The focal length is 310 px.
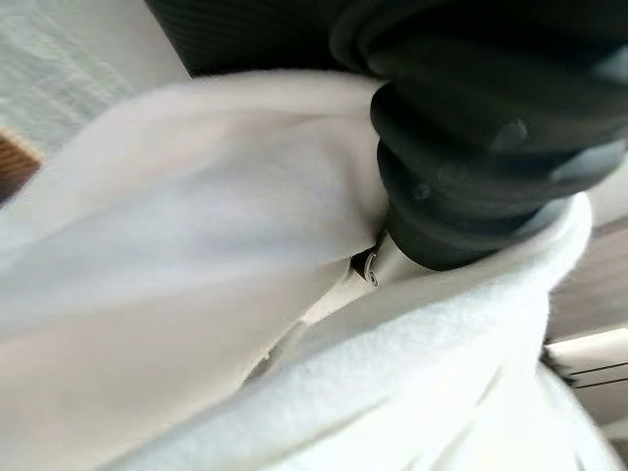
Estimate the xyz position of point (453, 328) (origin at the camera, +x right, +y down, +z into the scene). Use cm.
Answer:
(2.9, 1.6, 6.6)

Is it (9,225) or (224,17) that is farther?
(9,225)

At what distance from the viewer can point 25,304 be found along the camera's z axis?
0.301ft

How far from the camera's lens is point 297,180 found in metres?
0.069

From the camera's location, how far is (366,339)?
0.070 meters

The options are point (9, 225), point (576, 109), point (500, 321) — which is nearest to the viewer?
point (576, 109)

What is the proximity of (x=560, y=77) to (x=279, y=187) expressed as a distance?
51mm

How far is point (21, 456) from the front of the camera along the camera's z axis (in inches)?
3.97

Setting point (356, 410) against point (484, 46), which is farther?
point (356, 410)

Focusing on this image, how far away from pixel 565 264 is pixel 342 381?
0.053m

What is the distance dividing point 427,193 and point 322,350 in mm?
41

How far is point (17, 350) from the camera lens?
0.323ft

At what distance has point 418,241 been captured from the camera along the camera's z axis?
7.0cm

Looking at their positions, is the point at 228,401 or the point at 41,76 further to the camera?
the point at 41,76

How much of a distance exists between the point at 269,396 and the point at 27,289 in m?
0.084

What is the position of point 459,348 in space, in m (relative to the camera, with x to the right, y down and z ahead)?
(0.030, 0.021, 0.066)

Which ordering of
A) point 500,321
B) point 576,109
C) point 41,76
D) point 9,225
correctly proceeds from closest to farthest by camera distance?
point 576,109
point 500,321
point 9,225
point 41,76

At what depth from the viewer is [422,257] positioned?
0.239 feet

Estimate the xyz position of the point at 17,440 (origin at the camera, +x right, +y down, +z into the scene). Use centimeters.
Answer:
(-10.3, 6.4, 10.2)

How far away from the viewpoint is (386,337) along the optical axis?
0.069 metres

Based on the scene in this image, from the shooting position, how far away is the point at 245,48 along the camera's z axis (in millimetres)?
58

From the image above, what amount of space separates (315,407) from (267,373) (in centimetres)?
2.0

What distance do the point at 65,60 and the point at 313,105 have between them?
845mm
